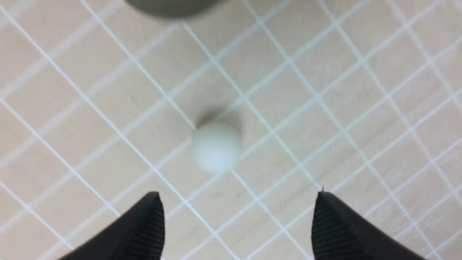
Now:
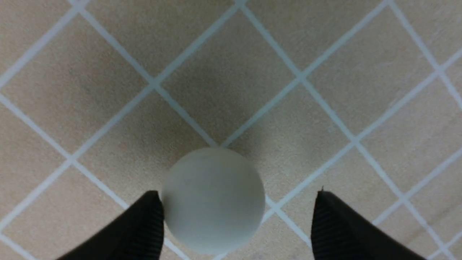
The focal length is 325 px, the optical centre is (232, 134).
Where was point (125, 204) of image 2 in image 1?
[143, 154]
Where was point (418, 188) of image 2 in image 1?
[312, 154]
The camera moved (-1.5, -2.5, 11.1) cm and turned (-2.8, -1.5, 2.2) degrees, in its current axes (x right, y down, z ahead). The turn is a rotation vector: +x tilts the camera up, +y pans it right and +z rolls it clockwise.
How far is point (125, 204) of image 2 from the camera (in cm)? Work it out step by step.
In image 1: (143, 154)
Lens distortion: small
With the camera's turn undone = (143, 154) rotated by (2.8, 1.5, -2.2) degrees = (153, 141)
Parallax in y = 141 - 204 = -63 px
Pixels from centre = 141 - 134 = 7 px
Depth = (focal length * move down - pixels from centre * move ahead) / parallax = (325 * (-2.5) - 7 * 11.1) / (-63) = (-812.5 - 77.7) / (-63) = -890.2 / (-63) = 14.1 cm
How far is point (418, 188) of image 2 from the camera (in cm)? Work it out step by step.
In image 1: (312, 154)
Lens distortion: small
With the camera's turn undone = (312, 154) rotated by (2.8, 1.5, -2.2) degrees = (321, 135)
Parallax in x = 321 - 418 = -97 px
Pixels from centre = 321 - 232 = 89 px
Depth = (focal length * move right - pixels from centre * move ahead) / parallax = (325 * (-1.5) - 89 * 11.1) / (-97) = (-487.5 - 987.9) / (-97) = -1475.4 / (-97) = 15.2 cm
